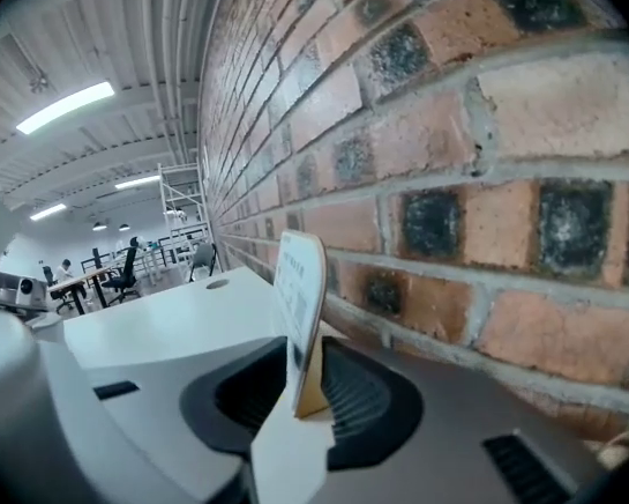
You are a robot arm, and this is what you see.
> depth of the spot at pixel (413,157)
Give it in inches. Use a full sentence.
The spot at pixel (413,157) is at a depth of 3.8 in.
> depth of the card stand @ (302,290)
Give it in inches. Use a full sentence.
The card stand @ (302,290) is at a depth of 4.0 in.
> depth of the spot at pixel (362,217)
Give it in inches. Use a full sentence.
The spot at pixel (362,217) is at a depth of 5.8 in.
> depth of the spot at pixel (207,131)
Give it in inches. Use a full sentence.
The spot at pixel (207,131) is at a depth of 37.6 in.
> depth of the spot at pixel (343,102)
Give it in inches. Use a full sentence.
The spot at pixel (343,102) is at a depth of 4.9 in.
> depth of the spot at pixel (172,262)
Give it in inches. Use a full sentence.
The spot at pixel (172,262) is at a depth of 153.2 in.
